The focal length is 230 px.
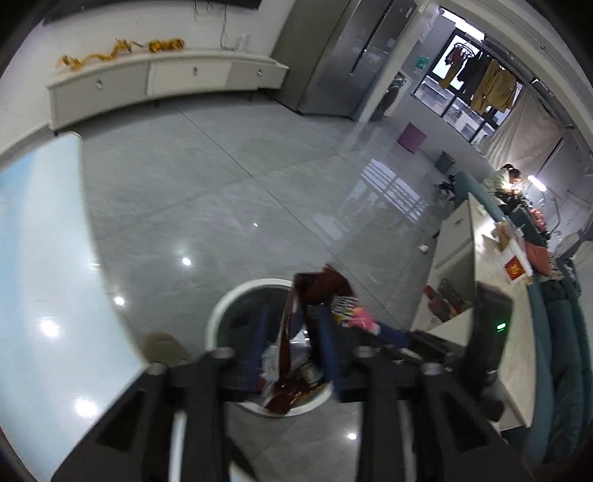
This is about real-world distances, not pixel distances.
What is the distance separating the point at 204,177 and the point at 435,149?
3675 millimetres

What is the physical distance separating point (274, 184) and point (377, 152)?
1.412 metres

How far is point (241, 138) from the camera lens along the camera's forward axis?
3.945 feet

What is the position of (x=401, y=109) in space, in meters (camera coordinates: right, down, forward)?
(1.825, -2.366, 2.985)

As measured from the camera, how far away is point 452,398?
0.049 metres

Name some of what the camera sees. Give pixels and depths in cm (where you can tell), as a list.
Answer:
- pink wrapper (361,319)
- pale counter (516,358)
- white-rimmed round bin (227,304): 37.3 cm
- brown snack wrapper (319,287)
- picture-printed table (37,260)
- shoe (163,349): 45.5 cm

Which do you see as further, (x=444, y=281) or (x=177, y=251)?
(x=444, y=281)

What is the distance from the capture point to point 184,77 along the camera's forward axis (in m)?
1.024

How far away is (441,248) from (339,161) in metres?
0.898

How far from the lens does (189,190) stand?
0.834m

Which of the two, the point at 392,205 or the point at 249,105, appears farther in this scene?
the point at 249,105

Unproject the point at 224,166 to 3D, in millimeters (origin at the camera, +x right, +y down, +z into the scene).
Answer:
(-325, -398, 999)

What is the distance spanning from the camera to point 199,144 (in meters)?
1.037

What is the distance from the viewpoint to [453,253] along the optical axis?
2.642ft

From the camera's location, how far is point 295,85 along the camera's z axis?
160.0cm

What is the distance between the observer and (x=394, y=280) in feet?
3.225

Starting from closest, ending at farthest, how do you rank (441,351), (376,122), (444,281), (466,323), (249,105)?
(441,351)
(466,323)
(444,281)
(249,105)
(376,122)

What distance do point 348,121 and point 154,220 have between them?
7.699ft
